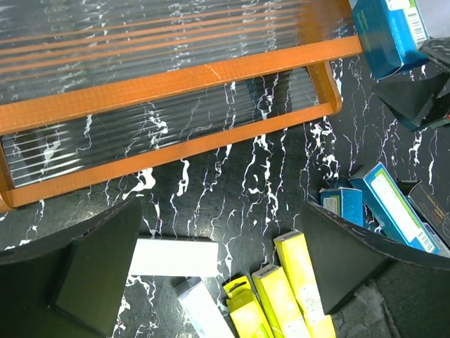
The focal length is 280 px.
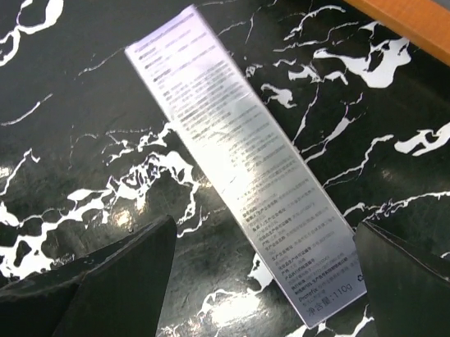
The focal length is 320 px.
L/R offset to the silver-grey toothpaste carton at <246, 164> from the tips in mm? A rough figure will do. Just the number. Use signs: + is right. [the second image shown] -7
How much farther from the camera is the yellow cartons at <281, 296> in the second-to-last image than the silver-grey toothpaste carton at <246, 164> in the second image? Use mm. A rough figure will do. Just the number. 224
